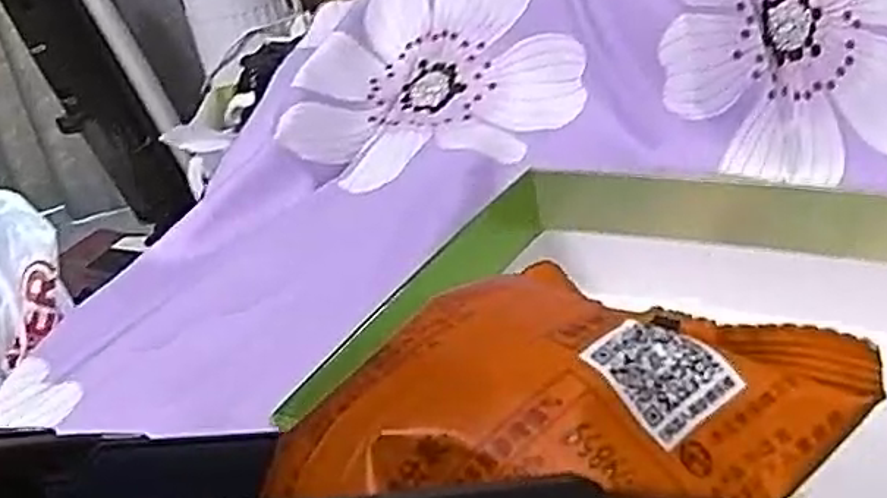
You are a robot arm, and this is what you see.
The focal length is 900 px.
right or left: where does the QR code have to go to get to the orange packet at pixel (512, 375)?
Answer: left
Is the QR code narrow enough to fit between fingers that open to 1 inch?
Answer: yes
